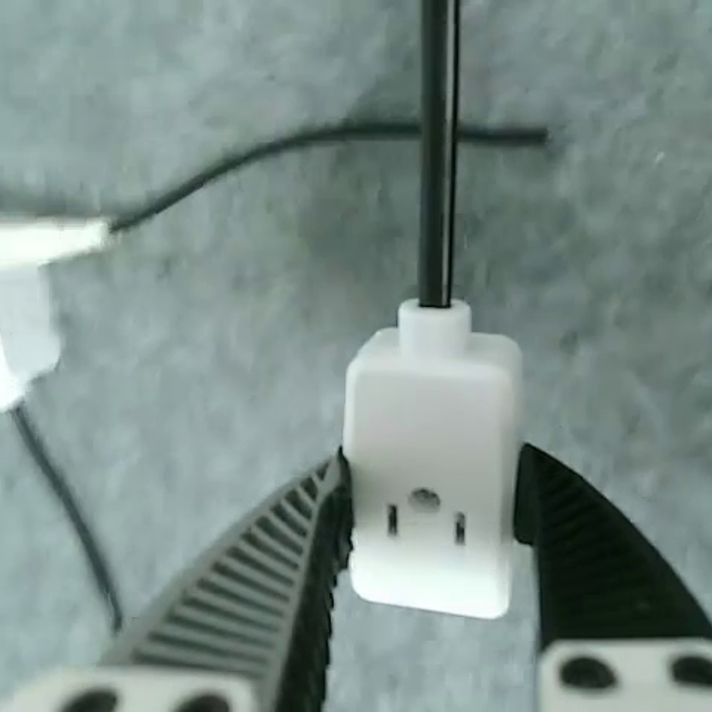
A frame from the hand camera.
The width of the white outlet socket @ [433, 475] is 1.2 inches.
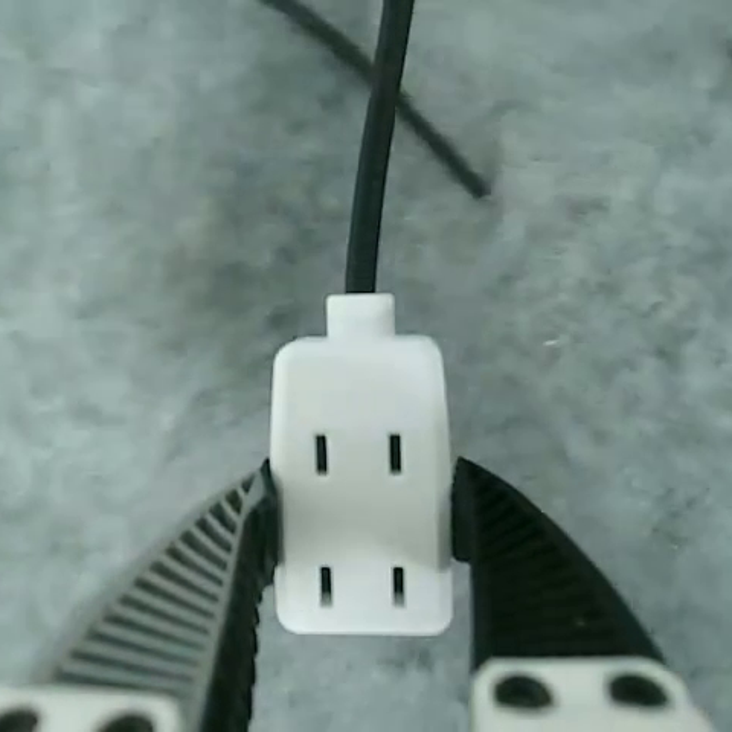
The width of the socket @ [363, 459] is 1.2 inches.
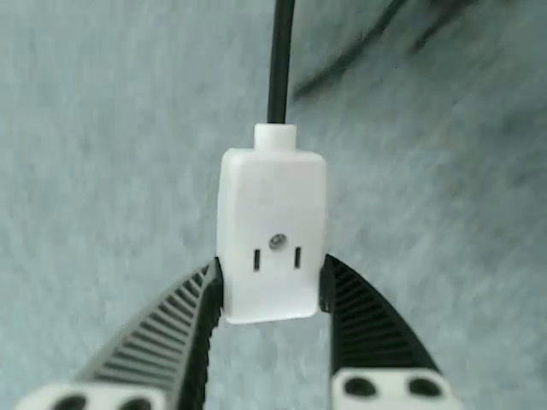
The width of the white socket block @ [273, 213] is 1.4 inches.
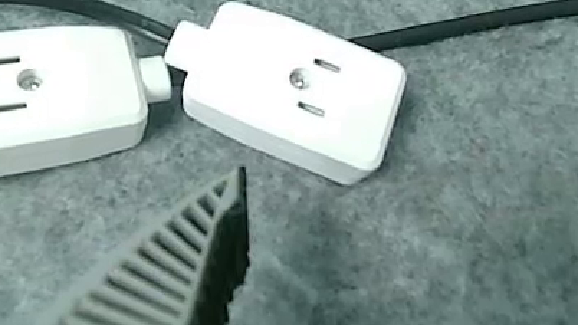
The width of the tilted outlet block @ [294, 91] is 1.2 inches.
